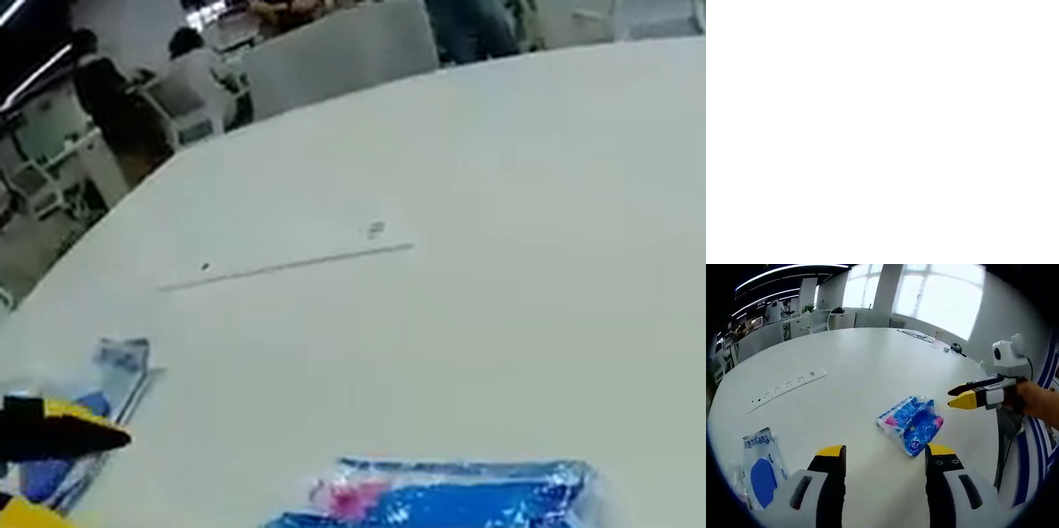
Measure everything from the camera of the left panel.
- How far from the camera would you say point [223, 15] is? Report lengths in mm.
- Roughly 3385 millimetres
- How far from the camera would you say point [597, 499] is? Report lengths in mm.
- Roughly 173 millimetres
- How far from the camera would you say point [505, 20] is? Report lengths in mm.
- Roughly 2603 millimetres
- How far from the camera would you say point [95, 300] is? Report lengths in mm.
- Roughly 625 millimetres
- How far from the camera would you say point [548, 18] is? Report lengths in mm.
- Roughly 2505 millimetres
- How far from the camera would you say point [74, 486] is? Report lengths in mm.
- Roughly 322 millimetres
